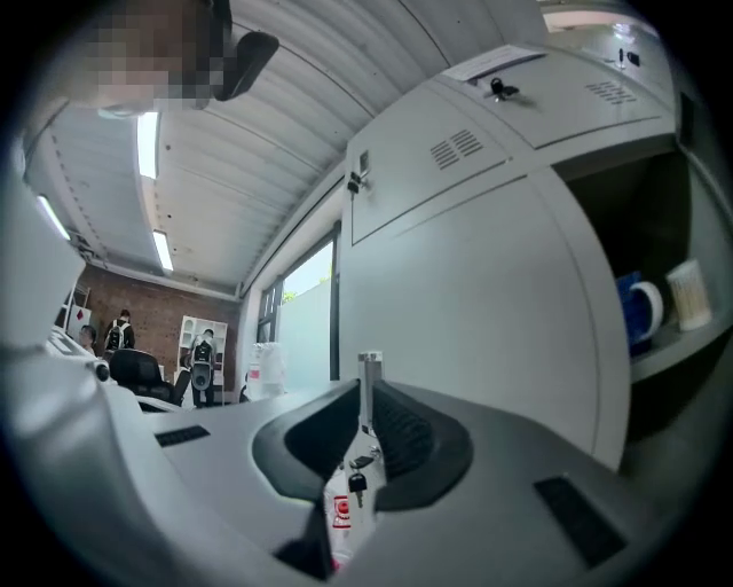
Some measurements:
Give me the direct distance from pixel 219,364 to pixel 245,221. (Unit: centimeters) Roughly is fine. About 297 centimeters.
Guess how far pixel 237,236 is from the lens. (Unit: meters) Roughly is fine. About 2.14 meters.
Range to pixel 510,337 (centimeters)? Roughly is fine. About 12 centimeters.
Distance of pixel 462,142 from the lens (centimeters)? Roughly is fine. About 18 centimeters.
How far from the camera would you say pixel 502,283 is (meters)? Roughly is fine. About 0.13 meters.
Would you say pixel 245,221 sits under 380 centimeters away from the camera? Yes.
